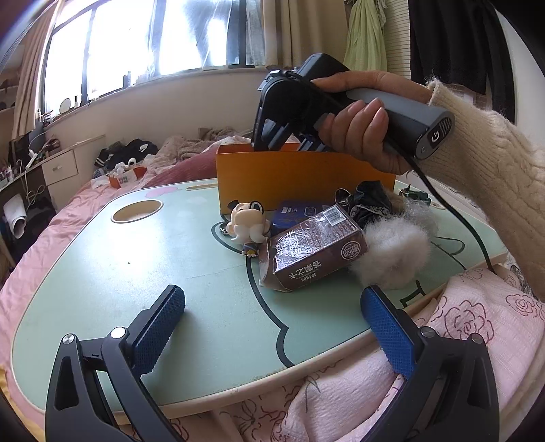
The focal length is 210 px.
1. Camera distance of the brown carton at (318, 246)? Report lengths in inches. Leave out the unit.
4.6
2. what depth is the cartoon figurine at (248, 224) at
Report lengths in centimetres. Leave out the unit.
14.9
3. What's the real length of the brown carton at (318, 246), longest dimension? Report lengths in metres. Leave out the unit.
0.066
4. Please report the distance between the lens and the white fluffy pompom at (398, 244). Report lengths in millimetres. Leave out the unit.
108
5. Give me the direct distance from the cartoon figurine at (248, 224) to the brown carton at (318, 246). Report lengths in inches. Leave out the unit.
2.2
